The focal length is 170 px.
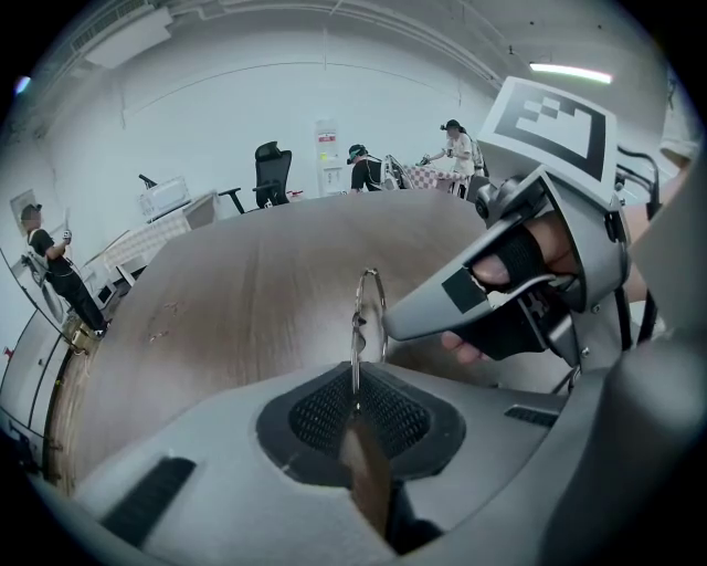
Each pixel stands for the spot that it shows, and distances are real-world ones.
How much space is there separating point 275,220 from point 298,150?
6.514ft

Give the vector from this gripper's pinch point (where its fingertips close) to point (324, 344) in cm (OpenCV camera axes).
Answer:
(-3.8, 1.5, 5.8)

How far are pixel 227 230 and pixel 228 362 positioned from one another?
0.411 meters

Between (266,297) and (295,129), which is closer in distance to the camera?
(266,297)

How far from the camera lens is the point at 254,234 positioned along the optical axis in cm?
36.3

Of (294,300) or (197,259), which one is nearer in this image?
(294,300)

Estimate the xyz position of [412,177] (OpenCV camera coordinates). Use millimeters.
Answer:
(788, -1340, 1915)

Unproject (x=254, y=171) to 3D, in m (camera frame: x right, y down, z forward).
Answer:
(-1.203, -1.326, 1.667)

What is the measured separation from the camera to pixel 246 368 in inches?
5.67

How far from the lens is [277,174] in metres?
1.372

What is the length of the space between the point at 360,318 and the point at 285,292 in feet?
0.368

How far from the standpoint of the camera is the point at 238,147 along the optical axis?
141.0 cm

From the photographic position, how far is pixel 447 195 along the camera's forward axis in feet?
2.078

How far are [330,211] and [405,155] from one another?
2.677 m

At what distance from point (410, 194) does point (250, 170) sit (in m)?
2.055

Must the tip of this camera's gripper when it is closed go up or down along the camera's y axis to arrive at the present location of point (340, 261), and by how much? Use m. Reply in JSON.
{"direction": "up", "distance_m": 0.083}

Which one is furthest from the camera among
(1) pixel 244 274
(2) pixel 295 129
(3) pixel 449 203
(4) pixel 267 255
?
(2) pixel 295 129

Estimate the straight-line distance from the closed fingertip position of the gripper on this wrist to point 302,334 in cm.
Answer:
9.3

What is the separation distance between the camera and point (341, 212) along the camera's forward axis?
441 mm

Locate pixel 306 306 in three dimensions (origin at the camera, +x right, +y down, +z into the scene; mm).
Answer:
(-58, 35, 205)

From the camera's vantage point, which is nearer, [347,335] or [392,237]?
[347,335]

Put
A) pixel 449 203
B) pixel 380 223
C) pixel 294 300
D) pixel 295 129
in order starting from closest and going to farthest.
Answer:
pixel 294 300, pixel 380 223, pixel 449 203, pixel 295 129

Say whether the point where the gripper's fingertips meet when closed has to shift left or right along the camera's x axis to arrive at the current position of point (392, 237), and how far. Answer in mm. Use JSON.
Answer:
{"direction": "right", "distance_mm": 75}

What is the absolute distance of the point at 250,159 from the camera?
1555mm

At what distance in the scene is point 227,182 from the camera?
62.79 inches

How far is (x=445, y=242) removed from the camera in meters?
0.321

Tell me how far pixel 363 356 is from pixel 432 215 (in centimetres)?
44.2
